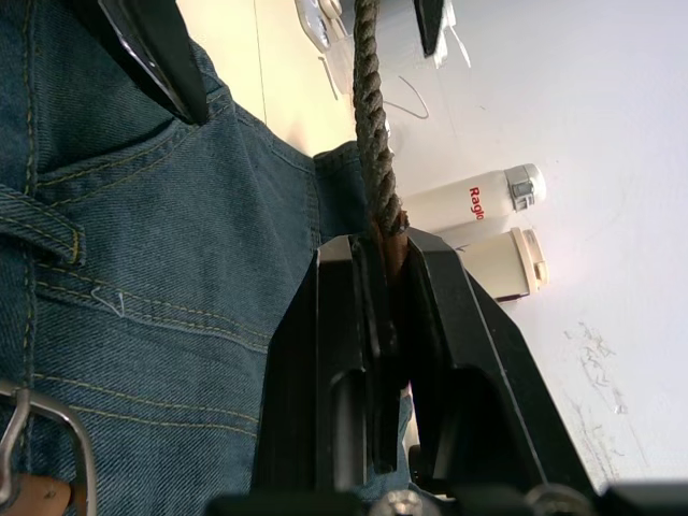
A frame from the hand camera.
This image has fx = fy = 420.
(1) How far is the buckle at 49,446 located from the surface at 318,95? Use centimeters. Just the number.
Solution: 44.6
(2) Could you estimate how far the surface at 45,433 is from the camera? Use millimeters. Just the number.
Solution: 112
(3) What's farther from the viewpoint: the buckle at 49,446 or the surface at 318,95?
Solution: surface at 318,95
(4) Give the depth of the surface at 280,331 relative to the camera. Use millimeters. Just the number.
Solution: 67
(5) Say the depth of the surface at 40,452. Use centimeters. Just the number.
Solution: 11.0
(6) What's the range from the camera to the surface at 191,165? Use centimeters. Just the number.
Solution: 21.0
